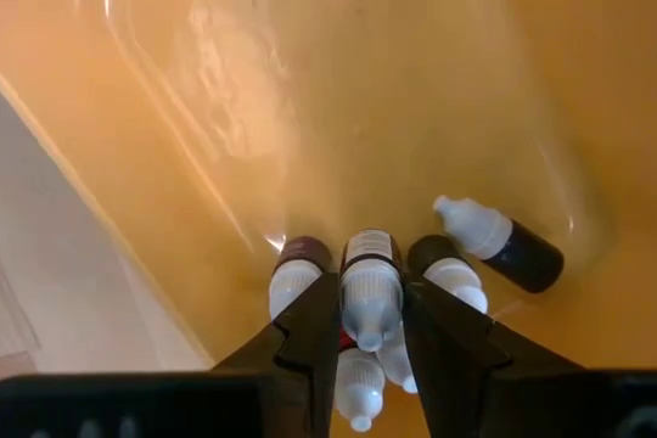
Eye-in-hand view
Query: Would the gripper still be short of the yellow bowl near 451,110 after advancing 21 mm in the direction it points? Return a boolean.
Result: True
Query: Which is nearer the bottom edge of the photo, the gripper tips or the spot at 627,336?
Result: The spot at 627,336 is closer to the bottom edge than the gripper tips.
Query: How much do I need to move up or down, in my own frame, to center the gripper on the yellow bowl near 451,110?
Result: 44 mm up.
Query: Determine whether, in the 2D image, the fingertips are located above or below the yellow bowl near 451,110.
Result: The fingertips appear below the yellow bowl near 451,110 in the 2D image.
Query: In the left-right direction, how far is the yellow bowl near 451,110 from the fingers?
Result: 29 mm to the right to line up with the yellow bowl near 451,110.
